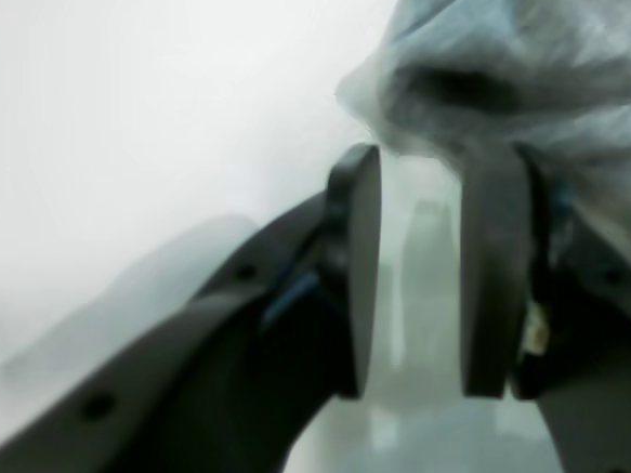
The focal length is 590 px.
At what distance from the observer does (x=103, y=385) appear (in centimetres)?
7.1

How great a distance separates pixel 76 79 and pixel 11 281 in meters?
0.048

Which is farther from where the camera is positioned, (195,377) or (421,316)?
(421,316)

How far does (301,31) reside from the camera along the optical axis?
16.0cm

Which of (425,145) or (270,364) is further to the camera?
(425,145)

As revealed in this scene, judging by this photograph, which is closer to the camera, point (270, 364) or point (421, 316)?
point (270, 364)

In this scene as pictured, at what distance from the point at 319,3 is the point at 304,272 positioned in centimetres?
9.9

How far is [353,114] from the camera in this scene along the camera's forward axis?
167 mm

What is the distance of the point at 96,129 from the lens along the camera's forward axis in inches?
5.89

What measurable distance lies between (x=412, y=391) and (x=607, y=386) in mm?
114

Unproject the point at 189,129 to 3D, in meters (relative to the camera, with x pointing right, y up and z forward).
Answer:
(-0.030, 0.027, 0.155)

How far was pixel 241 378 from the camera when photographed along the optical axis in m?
0.080

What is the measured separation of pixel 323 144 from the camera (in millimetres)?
165

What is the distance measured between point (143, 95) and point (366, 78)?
58 millimetres

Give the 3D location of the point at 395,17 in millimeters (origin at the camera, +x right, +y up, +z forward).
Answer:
(23, 63, 166)

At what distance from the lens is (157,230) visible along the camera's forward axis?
15.6cm

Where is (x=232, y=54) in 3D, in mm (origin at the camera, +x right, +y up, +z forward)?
(-20, 46, 156)

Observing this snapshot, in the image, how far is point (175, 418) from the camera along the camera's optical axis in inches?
2.62

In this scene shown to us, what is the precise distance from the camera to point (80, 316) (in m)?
0.154

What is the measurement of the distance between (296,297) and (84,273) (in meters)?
0.083
